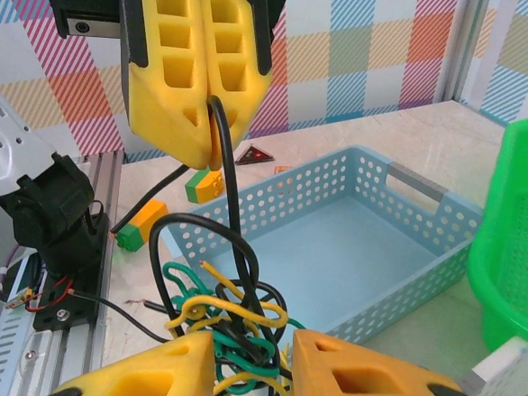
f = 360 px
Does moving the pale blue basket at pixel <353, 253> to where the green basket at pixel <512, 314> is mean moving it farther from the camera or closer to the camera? closer
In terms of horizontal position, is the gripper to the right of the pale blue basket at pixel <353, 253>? No
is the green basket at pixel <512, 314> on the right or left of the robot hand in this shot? right
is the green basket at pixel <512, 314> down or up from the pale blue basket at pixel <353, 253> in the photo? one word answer down
